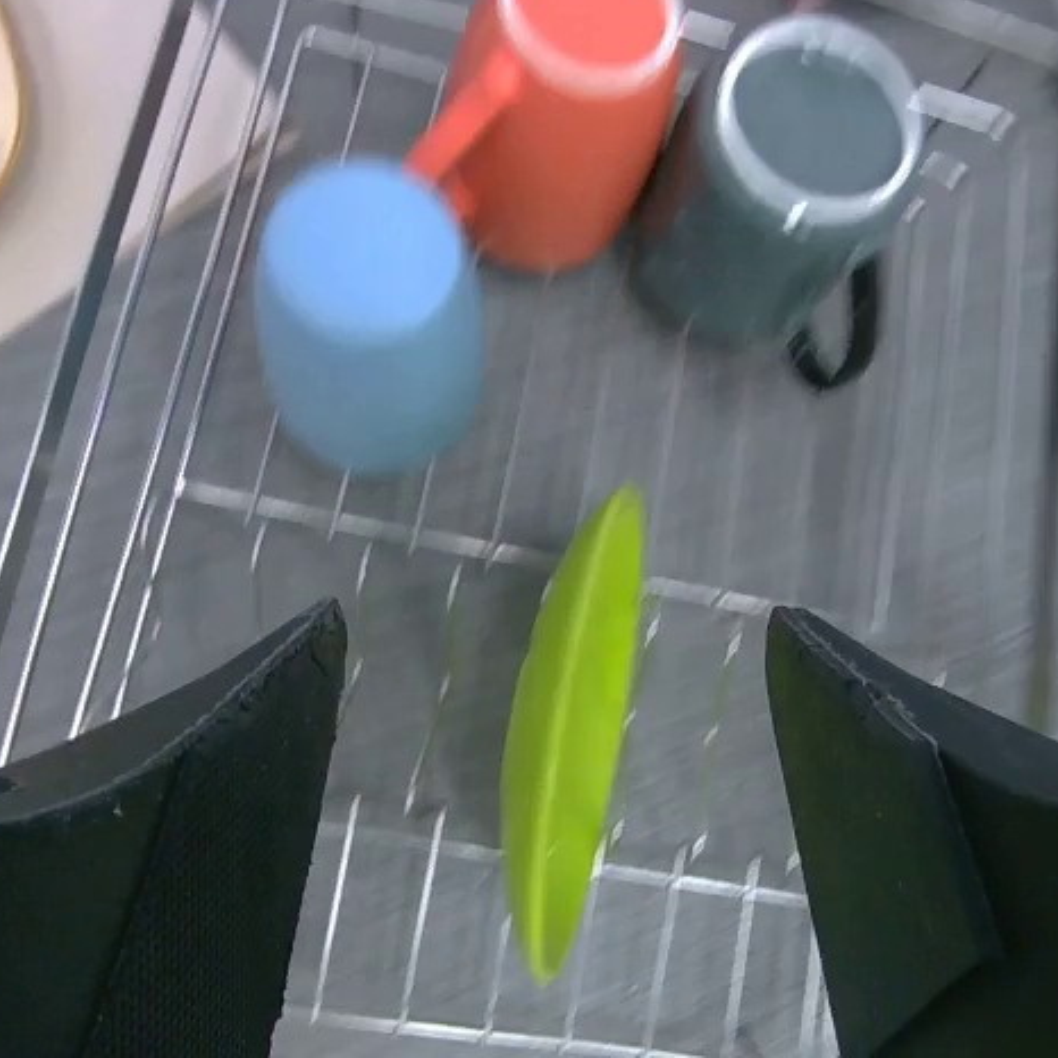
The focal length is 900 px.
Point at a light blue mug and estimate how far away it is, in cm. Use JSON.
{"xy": [368, 303], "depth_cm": 23.4}
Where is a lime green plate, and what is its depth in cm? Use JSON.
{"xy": [571, 700], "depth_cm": 23.8}
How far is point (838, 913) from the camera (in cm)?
11.3
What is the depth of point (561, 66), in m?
0.262
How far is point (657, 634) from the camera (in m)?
0.373
